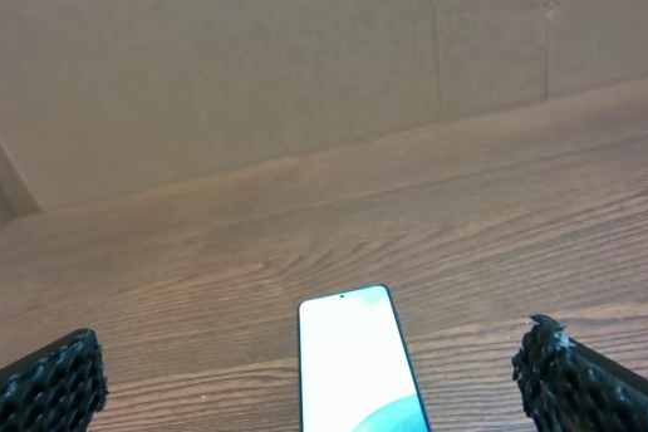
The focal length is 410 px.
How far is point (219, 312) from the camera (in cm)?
36.3
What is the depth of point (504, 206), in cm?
39.1
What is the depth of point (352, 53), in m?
0.555
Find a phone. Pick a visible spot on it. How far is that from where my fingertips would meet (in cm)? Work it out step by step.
Where the fingertips would meet: at (295, 351), depth ≈ 9.5 cm
Phone: at (362, 398), depth ≈ 25.1 cm
Forward = object depth - fingertip depth = 25.1 - 9.5 = 15.6 cm
Right of the fingertips ≈ 3.9 cm
Down from the fingertips ≈ 8.5 cm
Distance = √(forward² + right² + down²) = √(15.6² + 3.9² + 8.5²) = 18.2 cm
